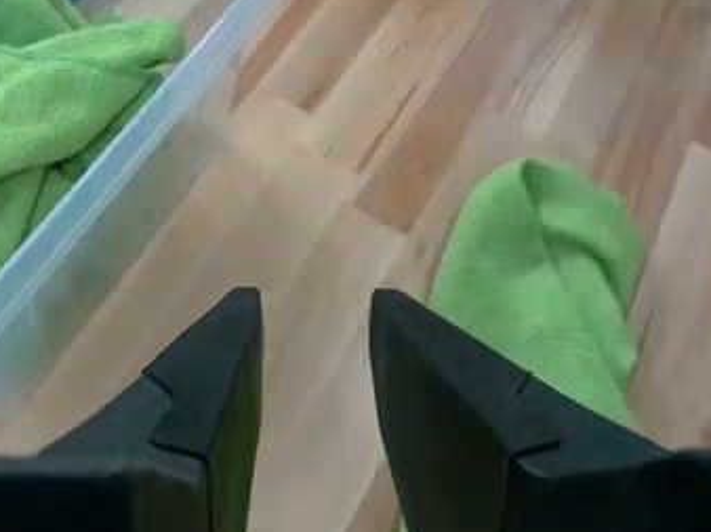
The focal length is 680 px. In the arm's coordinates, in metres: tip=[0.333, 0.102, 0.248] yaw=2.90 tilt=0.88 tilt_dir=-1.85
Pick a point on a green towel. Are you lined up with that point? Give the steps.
Green towel: pixel (38, 87)
Where the gripper would land if it went straight down: (257, 513)
Offset right in the picture ≈ -0.102 m
Offset up in the picture ≈ 0.158 m
Picture right, in the arm's axes = (cos(yaw), sin(yaw)) = (cos(2.90), sin(2.90)) = (-0.971, 0.239)
Picture up, in the arm's axes = (-sin(yaw), cos(yaw)) = (-0.239, -0.971)
Move = offset right × picture right + offset up × picture up = -0.102 × (-0.971, 0.239) + 0.158 × (-0.239, -0.971) = (0.061, -0.178) m
Goal = tip + move = (0.333, 0.102) + (0.061, -0.178) = (0.394, -0.076) m
Length of the move = √(0.061² + (-0.178)²) = 0.188 m
Lined up (within 0.02 m)? 0.188 ≥ 0.02, so no
